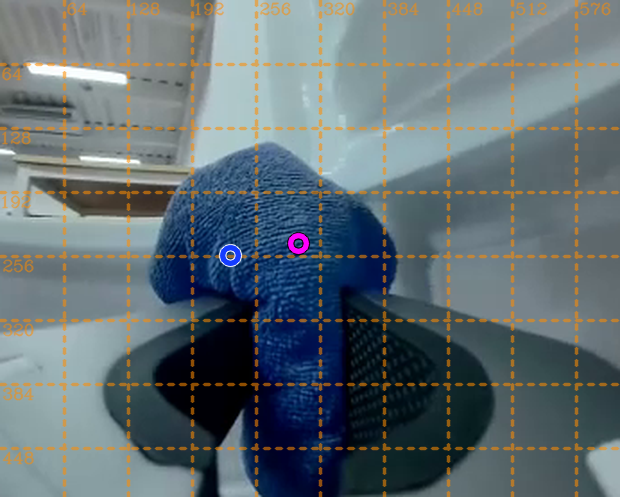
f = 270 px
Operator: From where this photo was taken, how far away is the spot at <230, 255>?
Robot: About 3.5 inches from the camera.
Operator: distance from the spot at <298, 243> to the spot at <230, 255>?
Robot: I'd say 0.9 inches.
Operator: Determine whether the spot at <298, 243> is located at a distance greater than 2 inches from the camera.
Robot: yes
